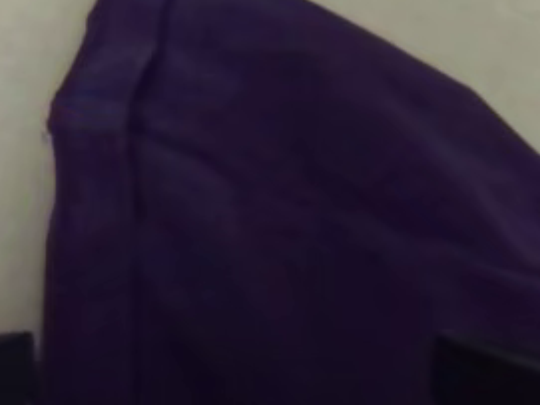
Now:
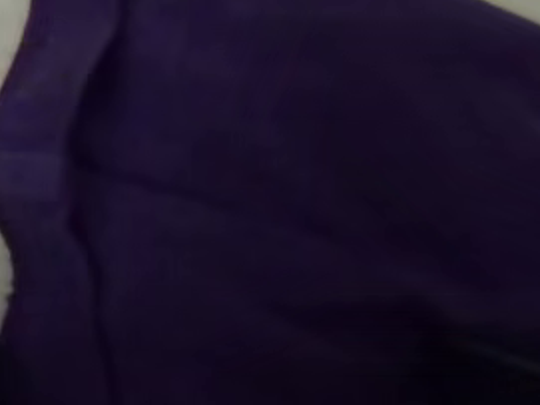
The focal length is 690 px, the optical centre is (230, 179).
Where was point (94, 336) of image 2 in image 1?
[130, 265]
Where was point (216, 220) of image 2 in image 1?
[212, 194]
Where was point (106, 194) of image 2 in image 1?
[140, 171]
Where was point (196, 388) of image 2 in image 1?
[196, 306]
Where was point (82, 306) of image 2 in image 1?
[123, 244]
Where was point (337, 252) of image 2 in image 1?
[290, 222]
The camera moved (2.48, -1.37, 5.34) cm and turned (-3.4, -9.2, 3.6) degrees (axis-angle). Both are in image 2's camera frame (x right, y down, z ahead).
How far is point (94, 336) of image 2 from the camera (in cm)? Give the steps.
Same point in image 1: (130, 265)
Lens distortion: small
Corrected for the turn = (130, 265) rotated by (3.4, 9.2, -3.6) degrees = (246, 226)
Disparity in x = 246 − 94 = 152 px
Pixels from centre = 246 − 230 = 16 px
Depth = (focal length × move right − pixels from centre × move ahead) / disparity = (690 × 2.48 − 16 × 5.34) / 152 = (1711.2 − 85.44) / 152 = 1625.76 / 152 = 10.7 cm
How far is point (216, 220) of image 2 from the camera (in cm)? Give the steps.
Same point in image 1: (212, 194)
Lens distortion: small
Corrected for the turn = (212, 194) rotated by (3.4, 9.2, -3.6) degrees = (323, 151)
Disparity in x = 323 − 216 = 107 px
Pixels from centre = 323 − 230 = 93 px
Depth = (focal length × move right − pixels from centre × move ahead) / disparity = (690 × 2.48 − 93 × 5.34) / 107 = (1711.2 − 496.62) / 107 = 1214.58 / 107 = 11.4 cm
